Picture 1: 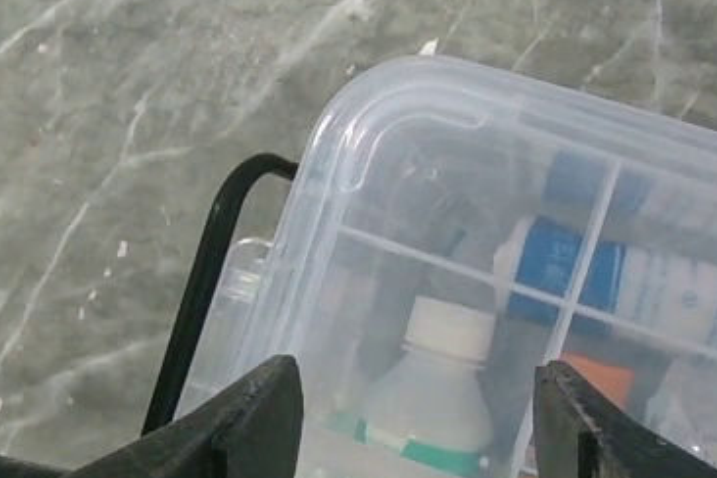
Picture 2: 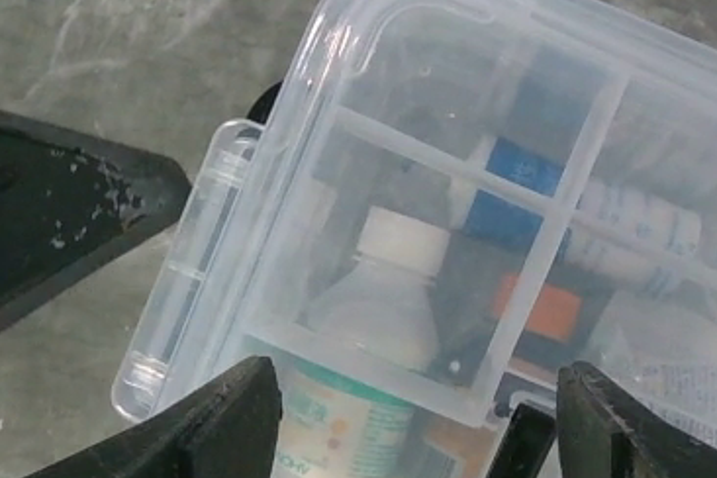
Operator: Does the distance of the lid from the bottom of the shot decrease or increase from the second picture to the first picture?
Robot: decrease
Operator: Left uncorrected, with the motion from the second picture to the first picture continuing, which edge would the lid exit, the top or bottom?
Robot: bottom
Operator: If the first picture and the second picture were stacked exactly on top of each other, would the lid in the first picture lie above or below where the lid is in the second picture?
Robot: below
